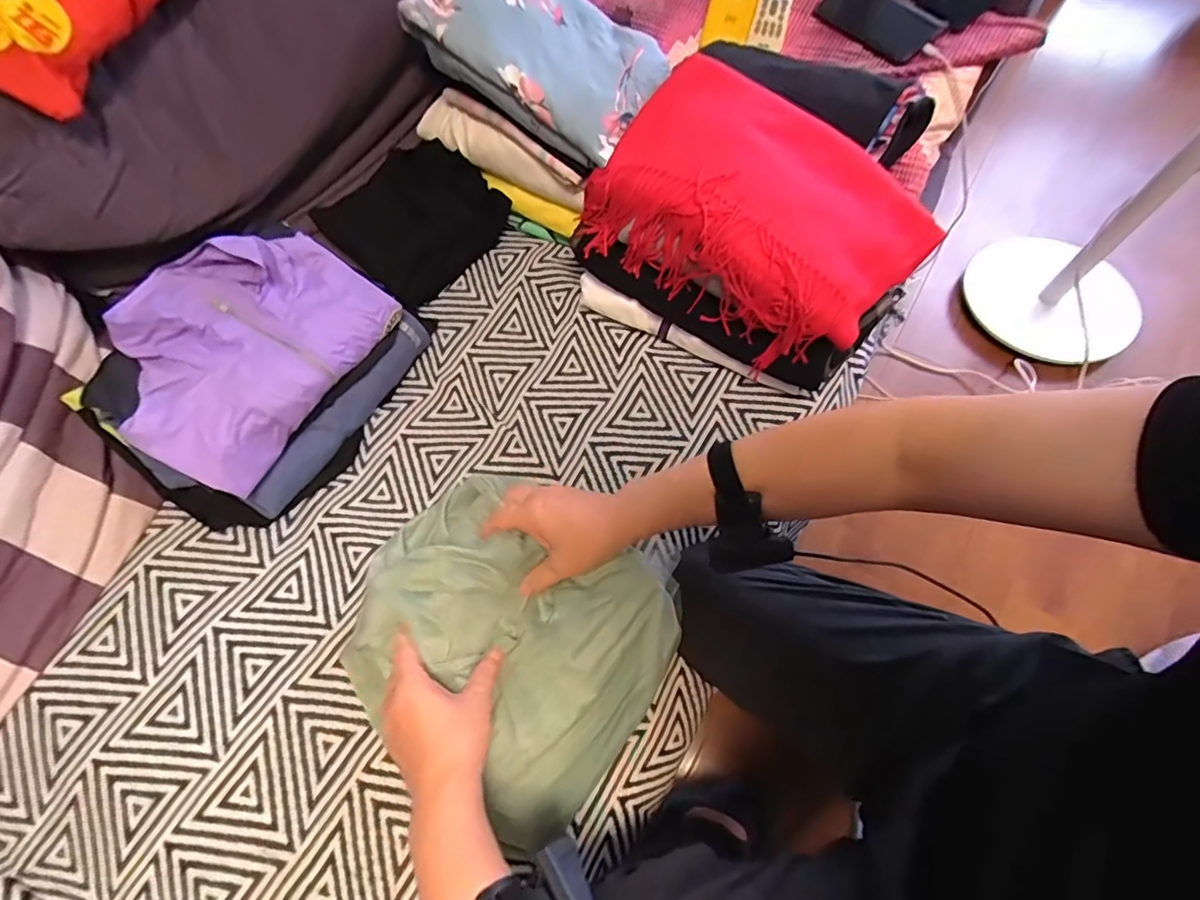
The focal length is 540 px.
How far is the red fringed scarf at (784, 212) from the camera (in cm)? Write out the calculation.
Edges: (628, 129), (877, 303)
True size: about 35.6 cm
Size in the image = sqrt((877 - 628)^2 + (303 - 129)^2) = 304 px
Depth = focal length * true size / size in the image = 540 * 35.6 / 304 = 63.2 cm
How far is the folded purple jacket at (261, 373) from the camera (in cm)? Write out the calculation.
Edges: (312, 239), (134, 449)
True size: about 30.8 cm
Size in the image = sqrt((312 - 134)^2 + (449 - 239)^2) = 275 px
Depth = focal length * true size / size in the image = 540 * 30.8 / 275 = 60.5 cm
